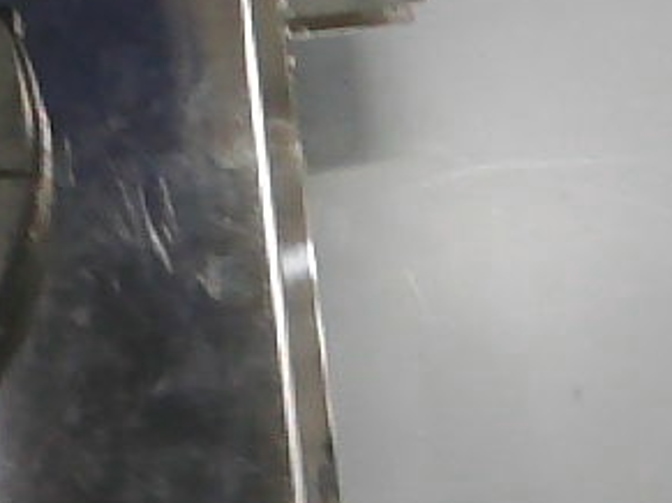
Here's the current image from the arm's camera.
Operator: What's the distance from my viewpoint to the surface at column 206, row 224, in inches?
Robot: 11.1 in
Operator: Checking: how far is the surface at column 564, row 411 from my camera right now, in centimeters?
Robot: 98.2 cm
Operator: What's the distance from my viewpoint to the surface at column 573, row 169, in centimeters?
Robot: 106.7 cm
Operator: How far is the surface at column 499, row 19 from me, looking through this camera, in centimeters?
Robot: 110.7 cm
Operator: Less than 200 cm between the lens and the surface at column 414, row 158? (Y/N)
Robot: Y
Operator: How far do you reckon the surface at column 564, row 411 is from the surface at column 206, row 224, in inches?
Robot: 29.5 in
